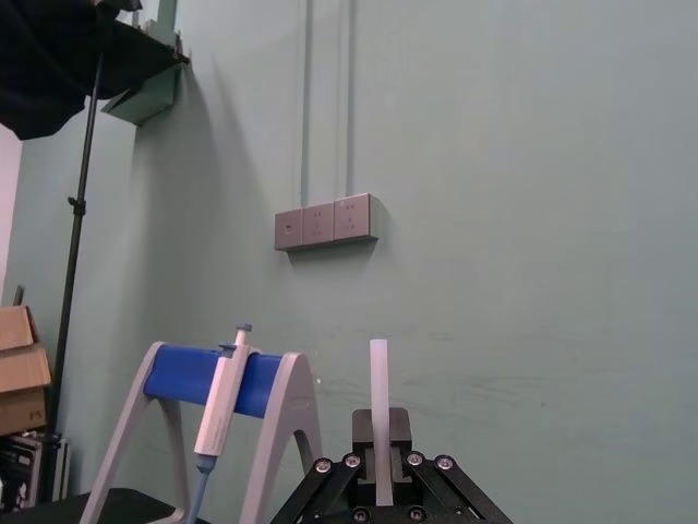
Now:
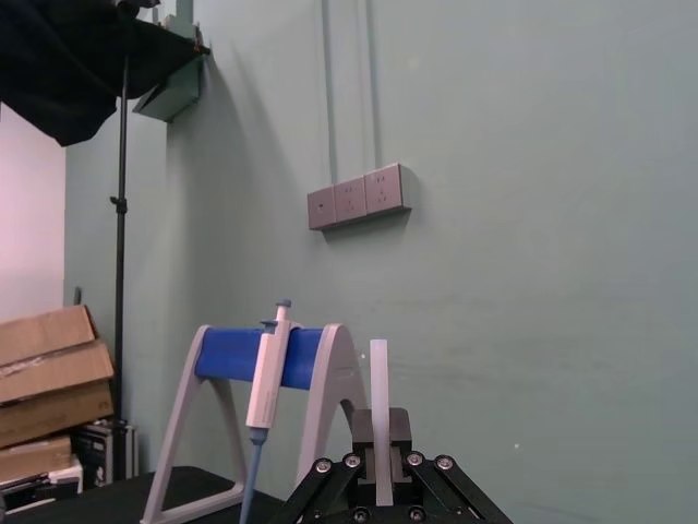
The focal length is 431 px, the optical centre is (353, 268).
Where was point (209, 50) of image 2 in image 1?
[188, 60]
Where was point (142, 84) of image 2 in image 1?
[114, 86]
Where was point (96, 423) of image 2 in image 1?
[25, 434]
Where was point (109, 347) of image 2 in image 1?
[49, 353]
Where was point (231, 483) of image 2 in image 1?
[172, 509]
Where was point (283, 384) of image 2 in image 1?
[236, 411]
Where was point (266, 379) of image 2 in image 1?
[220, 404]
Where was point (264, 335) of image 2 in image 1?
[221, 359]
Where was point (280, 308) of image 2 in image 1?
[240, 332]
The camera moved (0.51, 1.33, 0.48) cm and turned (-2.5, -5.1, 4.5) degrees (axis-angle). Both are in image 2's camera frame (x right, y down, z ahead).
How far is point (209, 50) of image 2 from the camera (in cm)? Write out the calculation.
In image 1: (188, 60)
Lens distortion: small
Without the rotation = (188, 60) rotated by (2.5, 5.1, -4.5) degrees = (211, 55)
Shift in y = 55 - 50 = 5 px, too small to triangulate
Estimated depth ≈ 141.2 cm
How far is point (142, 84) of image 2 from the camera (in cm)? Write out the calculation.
In image 1: (114, 86)
Lens distortion: small
Without the rotation = (114, 86) rotated by (2.5, 5.1, -4.5) degrees = (145, 90)
Shift in y = 90 - 84 = 6 px, too small to triangulate
Estimated depth ≈ 123.7 cm
